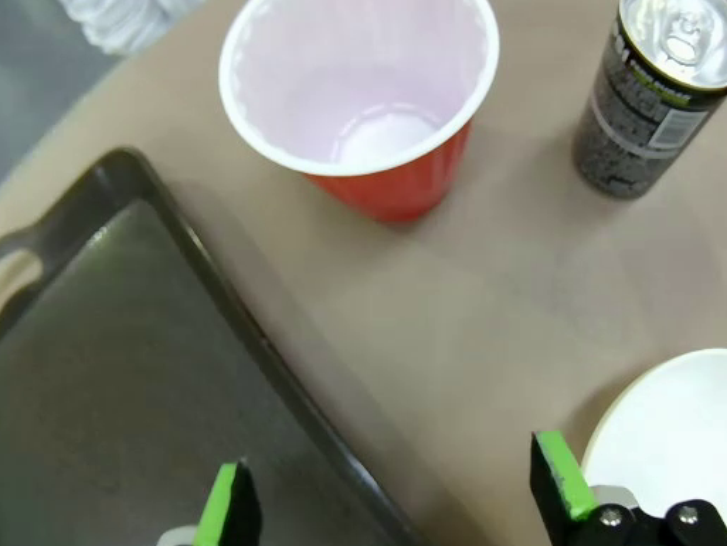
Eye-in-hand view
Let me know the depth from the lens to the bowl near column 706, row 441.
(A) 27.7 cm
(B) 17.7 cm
(B)
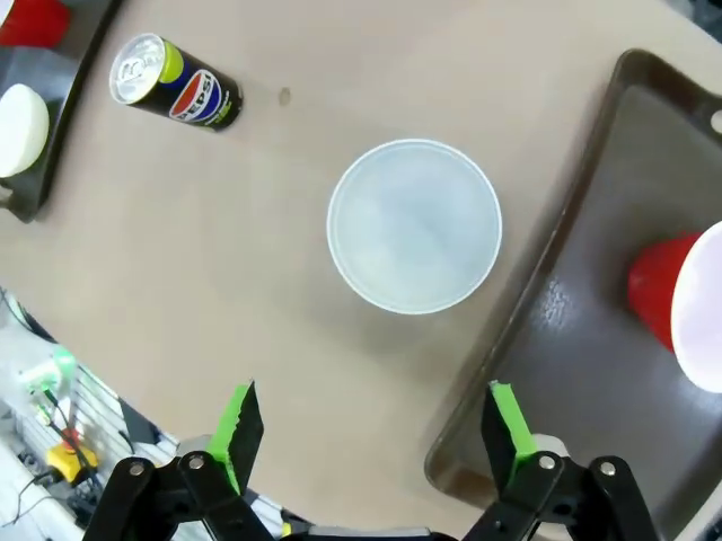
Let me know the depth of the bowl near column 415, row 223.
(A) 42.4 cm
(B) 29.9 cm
(B)
